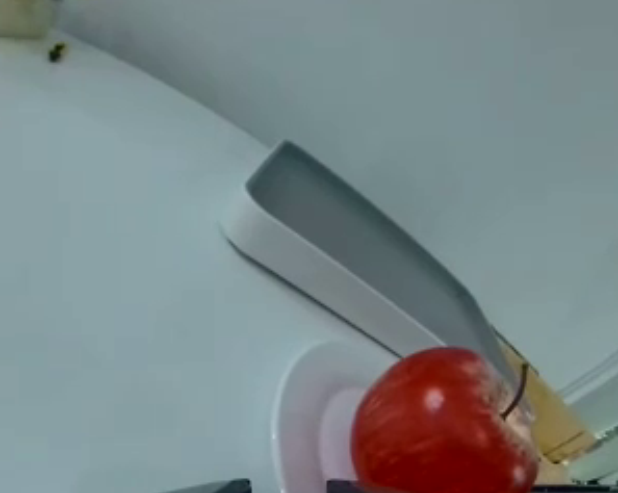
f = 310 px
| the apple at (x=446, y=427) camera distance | 9 centimetres |
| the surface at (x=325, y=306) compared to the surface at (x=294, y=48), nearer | the surface at (x=325, y=306) |
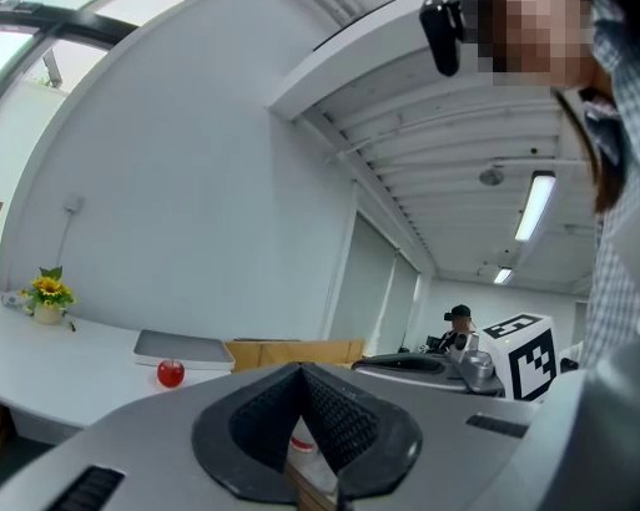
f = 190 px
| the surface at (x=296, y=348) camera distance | 137 centimetres |
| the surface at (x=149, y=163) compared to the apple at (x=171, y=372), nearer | the apple at (x=171, y=372) |
